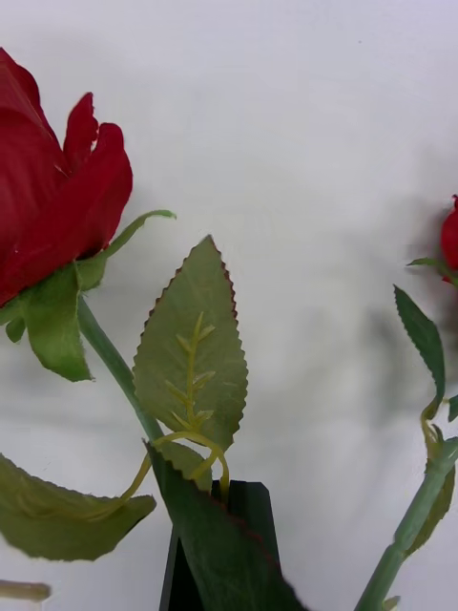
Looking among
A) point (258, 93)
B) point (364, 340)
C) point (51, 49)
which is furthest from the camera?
point (364, 340)

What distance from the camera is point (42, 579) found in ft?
0.544

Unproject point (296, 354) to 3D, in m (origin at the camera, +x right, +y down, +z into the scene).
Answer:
(0.035, 0.025, 0.190)

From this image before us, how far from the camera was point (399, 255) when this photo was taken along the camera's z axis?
202 mm

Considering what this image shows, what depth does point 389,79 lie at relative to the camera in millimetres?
193

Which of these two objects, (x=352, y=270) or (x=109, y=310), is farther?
(x=352, y=270)

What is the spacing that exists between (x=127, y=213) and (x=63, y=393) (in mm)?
84

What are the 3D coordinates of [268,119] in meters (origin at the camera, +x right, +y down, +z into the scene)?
(0.020, -0.089, 0.178)

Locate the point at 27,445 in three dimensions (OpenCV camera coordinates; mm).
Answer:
(-86, 61, 161)

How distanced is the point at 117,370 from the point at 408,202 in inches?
6.79

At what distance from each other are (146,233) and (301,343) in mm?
93

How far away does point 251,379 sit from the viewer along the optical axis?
7.27 inches

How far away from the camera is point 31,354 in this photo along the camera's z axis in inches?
6.24

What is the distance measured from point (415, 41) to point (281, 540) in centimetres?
27.3

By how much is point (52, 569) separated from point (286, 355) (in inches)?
5.72

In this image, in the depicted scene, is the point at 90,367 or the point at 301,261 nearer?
the point at 90,367

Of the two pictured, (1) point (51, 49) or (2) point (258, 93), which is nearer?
(1) point (51, 49)

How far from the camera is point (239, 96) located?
17.4cm

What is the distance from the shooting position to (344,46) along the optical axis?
0.185m

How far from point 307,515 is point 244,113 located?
0.207 m

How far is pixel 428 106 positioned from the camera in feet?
0.657

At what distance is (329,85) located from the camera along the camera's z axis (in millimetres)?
185

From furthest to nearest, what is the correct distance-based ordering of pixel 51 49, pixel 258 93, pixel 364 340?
1. pixel 364 340
2. pixel 258 93
3. pixel 51 49
